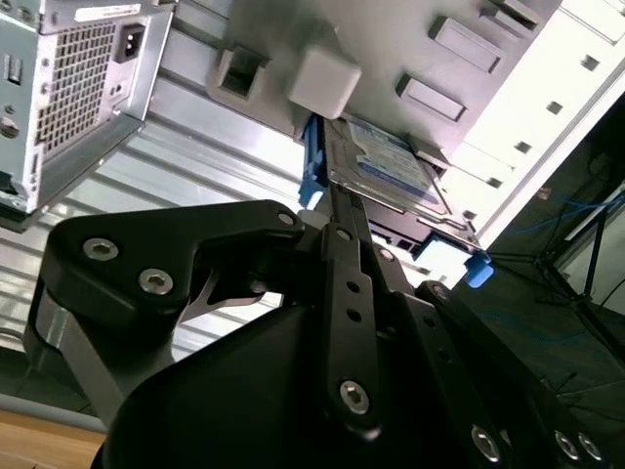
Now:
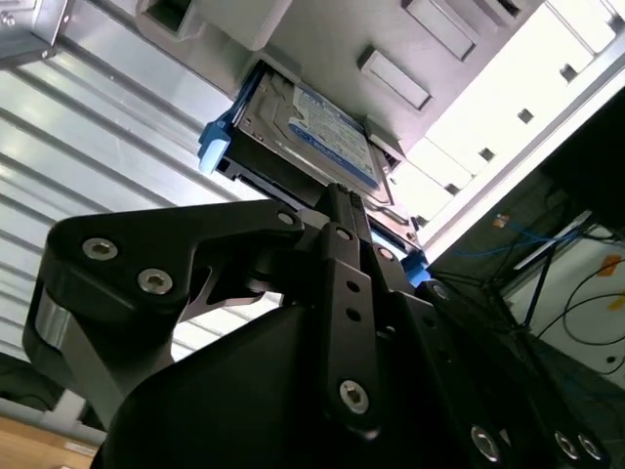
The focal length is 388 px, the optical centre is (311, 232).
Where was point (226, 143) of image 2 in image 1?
[322, 193]
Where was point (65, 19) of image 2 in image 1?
[152, 98]
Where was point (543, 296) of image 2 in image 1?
[600, 263]
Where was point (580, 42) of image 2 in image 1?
[597, 34]
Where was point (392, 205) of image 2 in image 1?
[451, 215]
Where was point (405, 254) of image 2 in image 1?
[470, 255]
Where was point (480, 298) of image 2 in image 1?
[534, 273]
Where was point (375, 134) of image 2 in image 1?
[421, 150]
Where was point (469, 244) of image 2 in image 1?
[514, 222]
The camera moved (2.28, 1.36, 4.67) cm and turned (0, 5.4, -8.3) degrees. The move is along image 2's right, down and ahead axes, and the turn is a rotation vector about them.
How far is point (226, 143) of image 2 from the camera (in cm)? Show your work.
Match in image 1: (322, 193)
Lens distortion: small
With the camera's turn undone = (322, 193) rotated by (0, -5.4, 8.3) degrees = (291, 192)
Shift in x = 291 - 226 = 65 px
Pixels from centre = 291 - 311 = -20 px
Depth = (focal length * move right - pixels from centre * move ahead) / shift = (388 * 2.28 - (-20) * 4.67) / 65 = (884.64 - (-93.4)) / 65 = 978.04 / 65 = 15.0 cm
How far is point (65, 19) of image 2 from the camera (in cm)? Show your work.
Match in image 1: (152, 98)
Lens distortion: small
With the camera's turn undone = (152, 98) rotated by (0, -5.4, 8.3) degrees = (130, 67)
Shift in x = 130 - 65 = 65 px
Pixels from centre = 130 - 311 = -181 px
Depth = (focal length * move right - pixels from centre * move ahead) / shift = (388 * 2.28 - (-181) * 4.67) / 65 = (884.64 - (-845.27)) / 65 = 1729.91 / 65 = 26.6 cm
